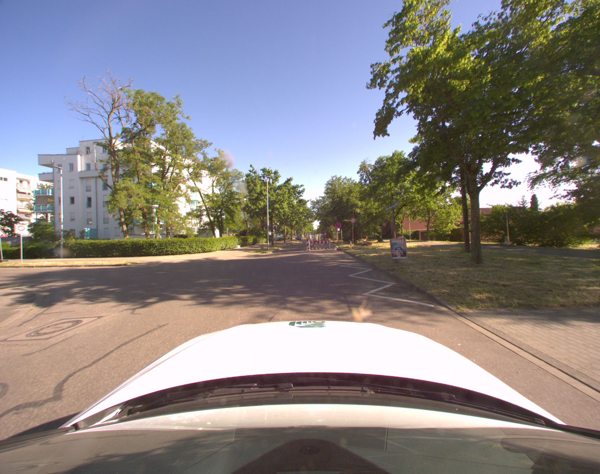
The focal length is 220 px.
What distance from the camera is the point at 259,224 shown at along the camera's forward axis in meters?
50.1

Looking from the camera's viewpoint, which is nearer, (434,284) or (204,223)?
(434,284)

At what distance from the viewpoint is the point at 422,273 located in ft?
24.1

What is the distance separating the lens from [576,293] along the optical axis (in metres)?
4.83

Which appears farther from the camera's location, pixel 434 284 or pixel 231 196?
pixel 231 196

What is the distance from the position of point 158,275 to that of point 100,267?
835cm

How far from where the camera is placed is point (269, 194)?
3119cm

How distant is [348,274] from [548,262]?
26.2ft

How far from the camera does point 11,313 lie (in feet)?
18.2

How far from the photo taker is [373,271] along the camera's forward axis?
9264mm

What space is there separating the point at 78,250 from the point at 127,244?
5.30 metres

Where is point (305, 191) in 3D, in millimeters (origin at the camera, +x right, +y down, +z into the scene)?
(157, -6335, 32899)

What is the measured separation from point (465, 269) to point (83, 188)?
53633 millimetres

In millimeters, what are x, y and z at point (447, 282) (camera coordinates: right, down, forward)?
(3843, 1230, 6017)

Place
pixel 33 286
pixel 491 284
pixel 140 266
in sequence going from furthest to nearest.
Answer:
pixel 140 266 → pixel 33 286 → pixel 491 284

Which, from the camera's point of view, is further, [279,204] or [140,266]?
[279,204]

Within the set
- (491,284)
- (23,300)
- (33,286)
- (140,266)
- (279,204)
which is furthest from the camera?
(279,204)

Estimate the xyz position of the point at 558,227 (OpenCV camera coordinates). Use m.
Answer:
(23.35, -0.72, 20.62)

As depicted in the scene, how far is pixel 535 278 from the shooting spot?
19.8 ft

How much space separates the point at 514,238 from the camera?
20.0m

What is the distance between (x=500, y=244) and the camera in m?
19.7

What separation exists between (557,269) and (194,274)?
13560mm

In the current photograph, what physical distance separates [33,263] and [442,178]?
29890 millimetres
